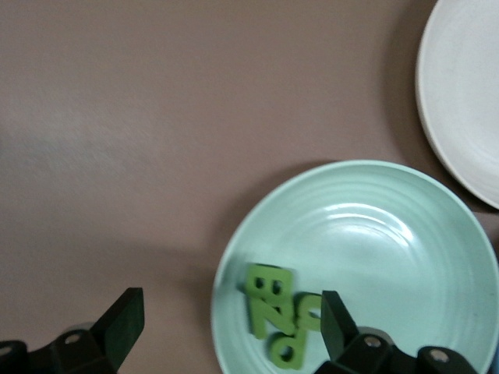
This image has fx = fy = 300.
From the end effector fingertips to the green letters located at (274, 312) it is 6 cm.
